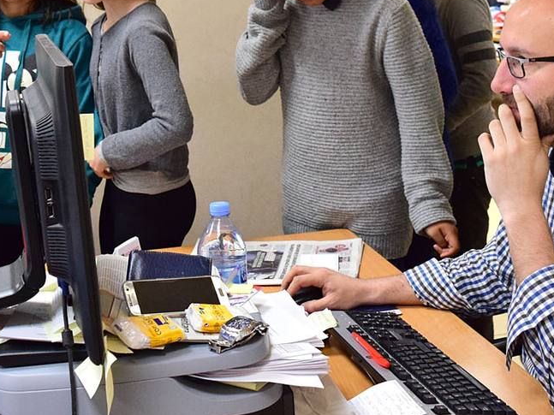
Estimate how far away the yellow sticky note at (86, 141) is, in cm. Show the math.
Edges: (85, 113), (88, 163)
Actual span across the view ≈ 10.3 cm
Span in the image = √((88 − 85)² + (163 − 113)²) = 50 px
Focal length ≈ 960 px
Distance from the camera = focal length × actual span ÷ span in the image = 960 × 10.3 ÷ 50 = 197.8 cm
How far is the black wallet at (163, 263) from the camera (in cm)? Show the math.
Edges: (127, 266), (212, 266)
Actual span across the view ≈ 15.2 cm
Span in the image = 212 − 127 = 85 px
Distance from the camera = focal length × actual span ÷ span in the image = 960 × 15.2 ÷ 85 = 171.7 cm
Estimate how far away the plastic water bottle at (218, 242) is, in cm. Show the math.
Edges: (222, 200), (224, 282)
Actual span across the view ≈ 17.4 cm
Span in the image = √((224 − 222)² + (282 − 200)²) = 82 px
Distance from the camera = focal length × actual span ÷ span in the image = 960 × 17.4 ÷ 82 = 203.7 cm
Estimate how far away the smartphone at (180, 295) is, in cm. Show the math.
Edges: (125, 298), (221, 292)
Actual span across the view ≈ 14.0 cm
Span in the image = √((221 − 125)² + (298 − 292)²) = 96 px
Distance from the camera = focal length × actual span ÷ span in the image = 960 × 14.0 ÷ 96 = 140.0 cm
